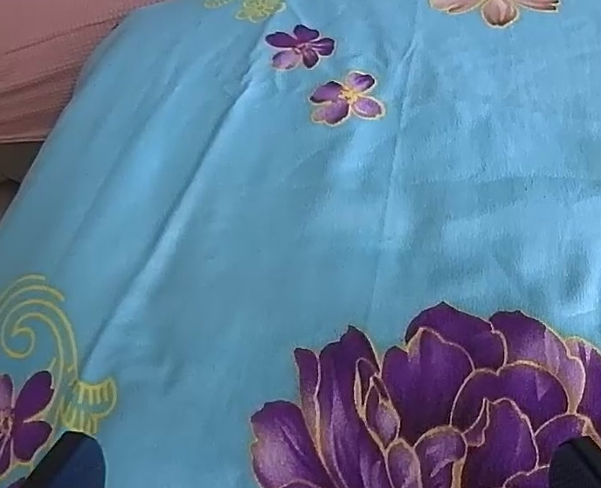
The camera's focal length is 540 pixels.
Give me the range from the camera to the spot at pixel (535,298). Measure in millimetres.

Estimated at 197 mm.

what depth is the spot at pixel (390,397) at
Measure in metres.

0.186 m.

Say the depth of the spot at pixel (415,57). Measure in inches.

I'd estimate 11.5 in.

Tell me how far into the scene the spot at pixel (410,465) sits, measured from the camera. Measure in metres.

Estimated at 0.170 m.

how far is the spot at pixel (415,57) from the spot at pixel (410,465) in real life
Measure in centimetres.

Approximately 22.2 cm.

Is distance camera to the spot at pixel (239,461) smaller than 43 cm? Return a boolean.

true

